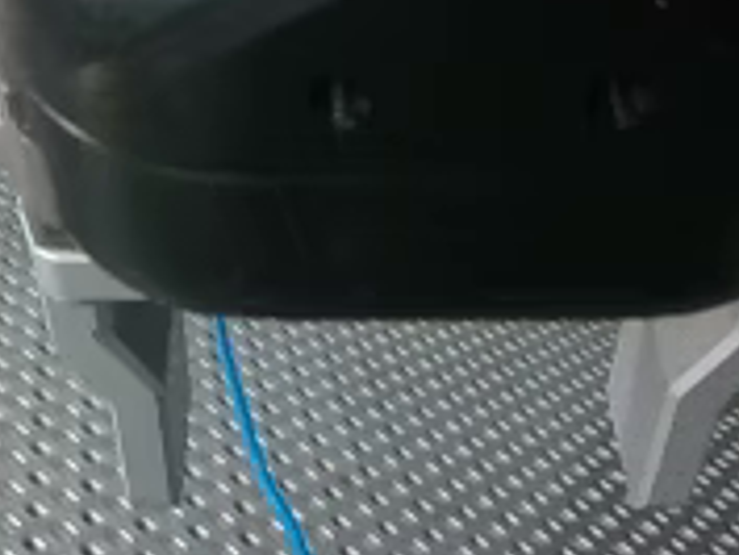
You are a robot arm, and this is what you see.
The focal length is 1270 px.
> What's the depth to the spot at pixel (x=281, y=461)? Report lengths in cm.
53.1
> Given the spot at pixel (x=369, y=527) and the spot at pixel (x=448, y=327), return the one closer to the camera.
spot at pixel (x=369, y=527)
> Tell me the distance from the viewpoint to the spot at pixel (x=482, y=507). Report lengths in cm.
54.7
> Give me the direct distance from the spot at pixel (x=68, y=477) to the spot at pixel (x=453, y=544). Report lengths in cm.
15.7
